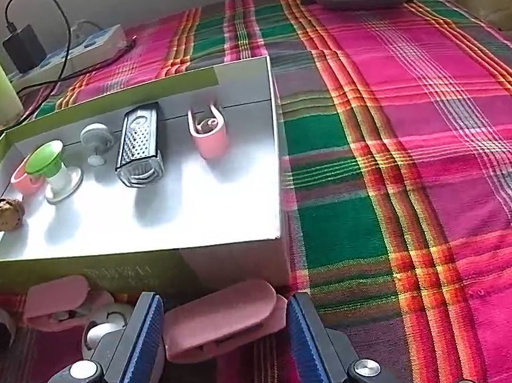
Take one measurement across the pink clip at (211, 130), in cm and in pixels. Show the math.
Real size ~ 2.0 cm
Endpoints: (192, 136), (225, 127)
Size in the image = sqrt((225 - 192)**2 + (136 - 127)**2) = 34 px
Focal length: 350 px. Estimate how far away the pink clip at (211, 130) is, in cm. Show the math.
Distance = focal length * real size / size in the image = 350 * 2.0 / 34 = 20.6 cm
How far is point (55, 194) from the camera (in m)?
0.23
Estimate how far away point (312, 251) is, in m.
0.15
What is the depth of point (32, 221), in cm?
22.6
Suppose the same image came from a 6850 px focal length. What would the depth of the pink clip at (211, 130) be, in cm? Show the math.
Distance = focal length * real size / size in the image = 6850 * 2.0 / 34 = 402.9 cm
